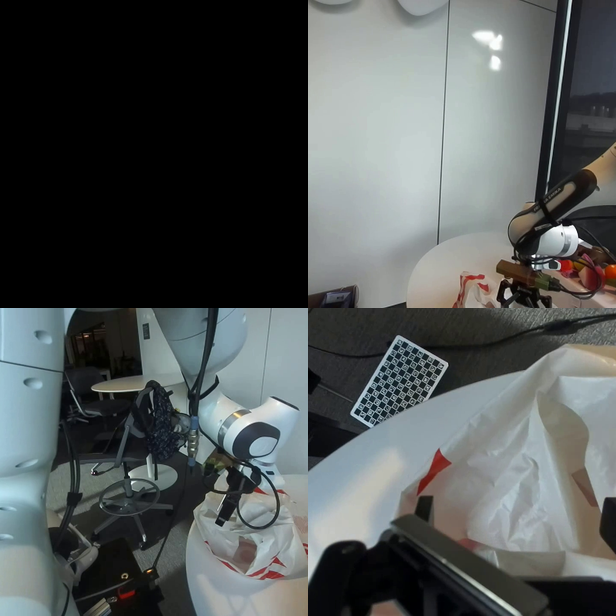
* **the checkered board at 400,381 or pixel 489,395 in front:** Pixel 489,395.
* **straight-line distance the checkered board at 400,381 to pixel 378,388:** 77mm.
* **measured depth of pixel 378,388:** 1034mm.
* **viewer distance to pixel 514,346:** 1037mm.
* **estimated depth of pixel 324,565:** 92mm.
